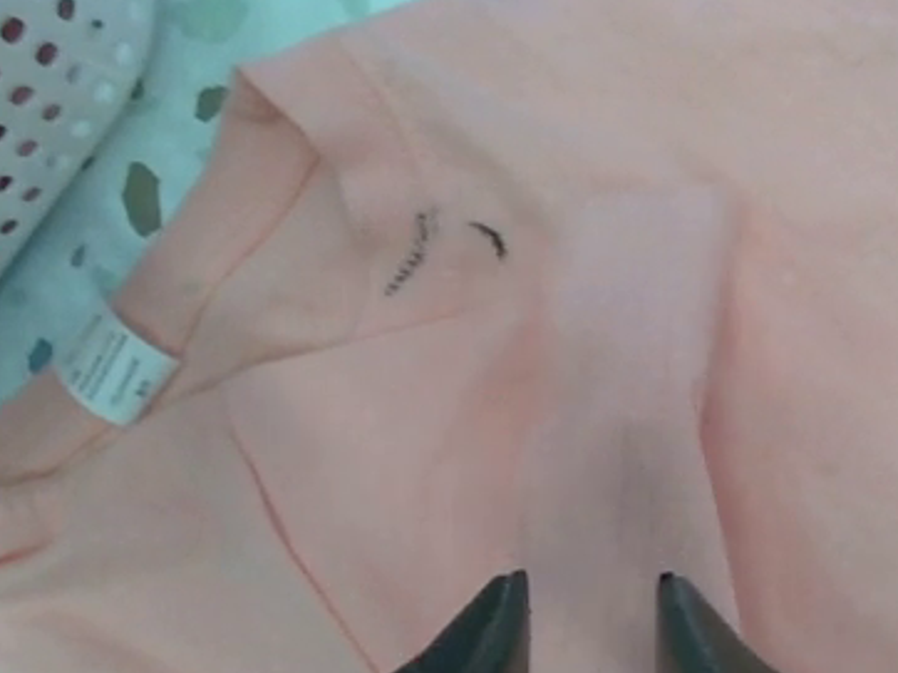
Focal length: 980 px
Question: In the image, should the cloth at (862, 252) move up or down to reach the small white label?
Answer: Down.

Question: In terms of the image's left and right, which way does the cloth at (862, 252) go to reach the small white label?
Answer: Left.

